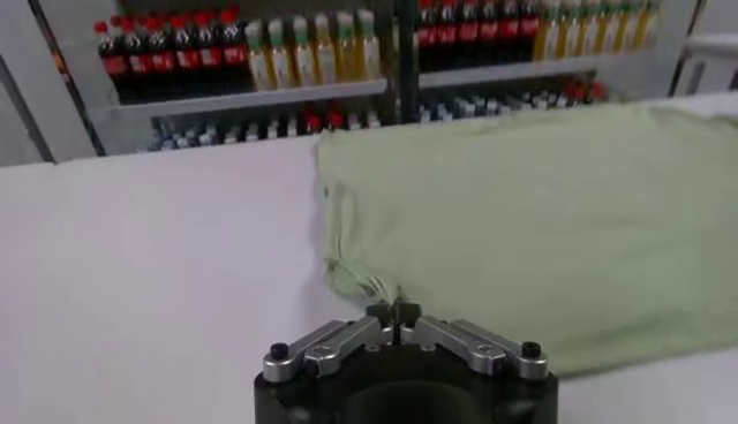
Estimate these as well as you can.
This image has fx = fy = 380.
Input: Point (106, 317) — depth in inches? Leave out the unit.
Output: 11.8
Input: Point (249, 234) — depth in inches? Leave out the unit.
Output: 15.2
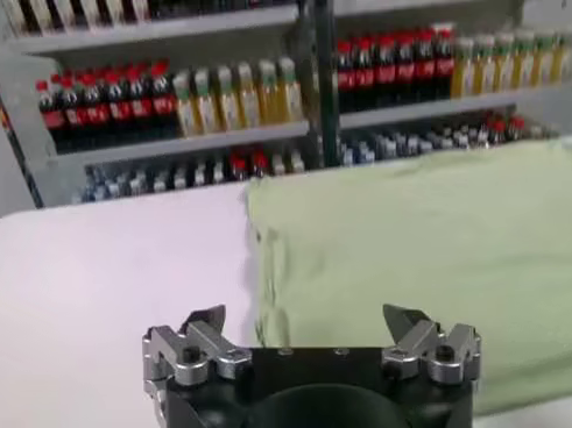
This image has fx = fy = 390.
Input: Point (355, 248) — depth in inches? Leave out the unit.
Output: 17.2
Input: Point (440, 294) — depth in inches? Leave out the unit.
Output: 13.8
